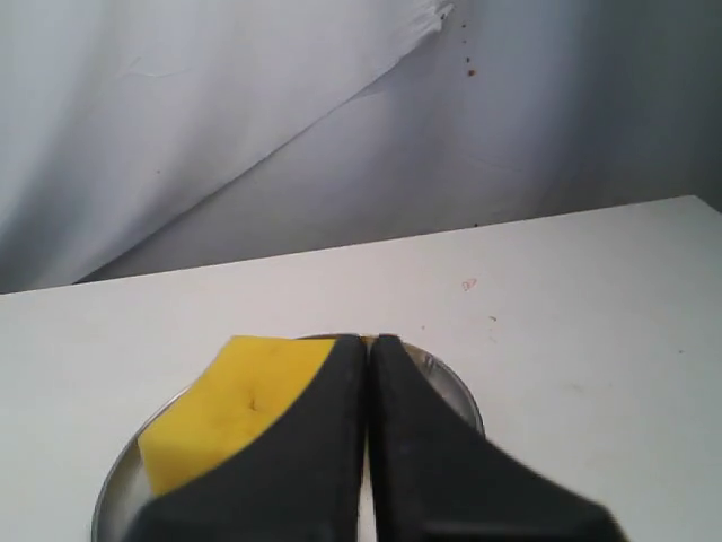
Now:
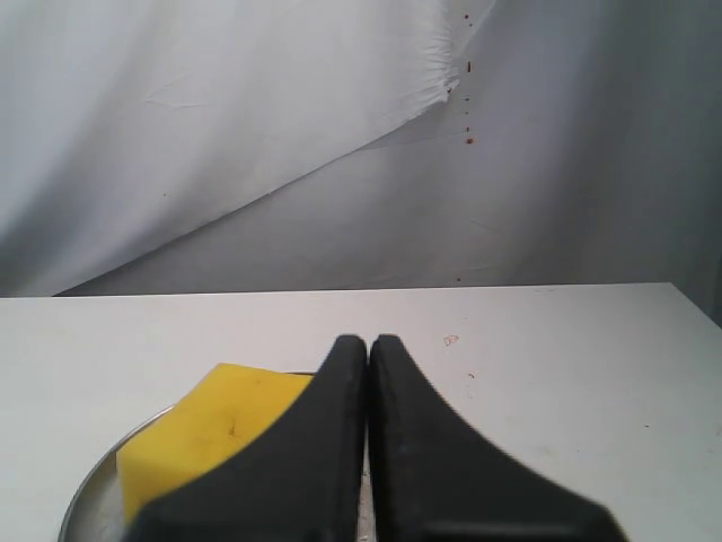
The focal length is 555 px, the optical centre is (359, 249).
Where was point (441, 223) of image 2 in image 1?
[447, 164]
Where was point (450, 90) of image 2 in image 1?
[443, 17]
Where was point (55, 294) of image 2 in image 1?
[71, 282]
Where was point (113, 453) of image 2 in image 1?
[135, 440]
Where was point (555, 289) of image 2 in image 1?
[574, 218]
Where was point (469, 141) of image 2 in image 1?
[471, 73]
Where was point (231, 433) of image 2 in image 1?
[252, 407]
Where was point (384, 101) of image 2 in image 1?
[372, 41]
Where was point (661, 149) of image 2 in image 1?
[673, 56]
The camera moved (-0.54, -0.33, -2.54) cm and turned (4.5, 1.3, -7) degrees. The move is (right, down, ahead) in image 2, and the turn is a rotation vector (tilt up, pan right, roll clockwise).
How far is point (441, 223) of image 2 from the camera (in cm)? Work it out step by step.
In image 1: (447, 164)
Lens distortion: small
With the camera's turn undone = (447, 164) rotated by (-4.5, -1.3, 7) degrees = (440, 219)
Disparity in y = 219 − 223 = -4 px, too small to triangulate
Depth ≈ 83.3 cm
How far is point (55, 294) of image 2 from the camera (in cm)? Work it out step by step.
In image 1: (71, 282)
Lens distortion: small
With the camera's turn undone = (71, 282) rotated by (-4.5, -1.3, 7) degrees = (49, 290)
Disparity in x = 49 − 55 = -6 px, too small to triangulate
Depth ≈ 84.4 cm
